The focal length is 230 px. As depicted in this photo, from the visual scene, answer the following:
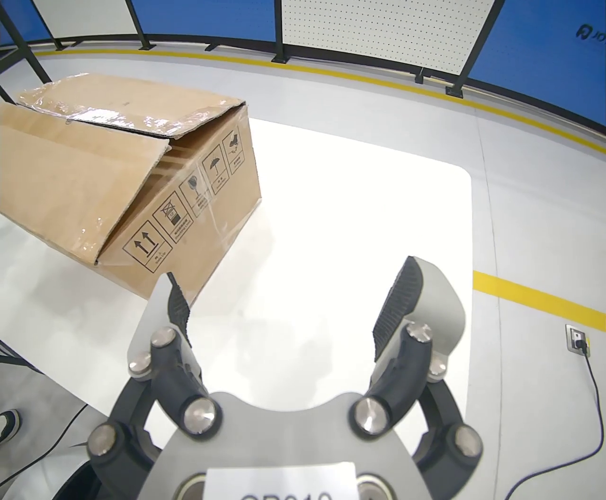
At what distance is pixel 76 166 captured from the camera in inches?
8.30

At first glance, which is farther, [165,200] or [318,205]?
[318,205]

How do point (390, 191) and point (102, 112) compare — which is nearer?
point (102, 112)

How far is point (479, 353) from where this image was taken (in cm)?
88.5

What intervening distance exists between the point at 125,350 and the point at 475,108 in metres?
2.533

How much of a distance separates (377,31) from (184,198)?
7.396 ft

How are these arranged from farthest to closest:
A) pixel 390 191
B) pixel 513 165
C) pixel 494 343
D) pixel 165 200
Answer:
pixel 513 165
pixel 494 343
pixel 390 191
pixel 165 200

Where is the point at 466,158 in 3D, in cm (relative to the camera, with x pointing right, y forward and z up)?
(111.3, 142.5, 59.0)

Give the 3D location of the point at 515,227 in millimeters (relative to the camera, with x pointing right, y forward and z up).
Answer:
(1191, 1170, 121)

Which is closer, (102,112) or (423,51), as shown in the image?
(102,112)

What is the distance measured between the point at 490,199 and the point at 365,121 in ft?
3.094

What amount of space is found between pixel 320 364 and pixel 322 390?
0.092 feet

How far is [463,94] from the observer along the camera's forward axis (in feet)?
5.764

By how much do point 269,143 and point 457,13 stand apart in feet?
6.568

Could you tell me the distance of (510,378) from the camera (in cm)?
82.9

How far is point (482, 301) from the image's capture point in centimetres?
98.5

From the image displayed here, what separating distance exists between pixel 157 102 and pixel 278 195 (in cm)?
21.7

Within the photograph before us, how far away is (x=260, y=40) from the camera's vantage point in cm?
191.4

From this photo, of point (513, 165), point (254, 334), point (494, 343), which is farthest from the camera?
point (513, 165)

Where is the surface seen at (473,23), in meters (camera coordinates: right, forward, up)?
(1.221, 1.361, 1.553)

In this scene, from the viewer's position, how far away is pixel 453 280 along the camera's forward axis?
1.093 ft

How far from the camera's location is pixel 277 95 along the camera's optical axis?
1.712 meters

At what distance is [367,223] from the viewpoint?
38.2 centimetres
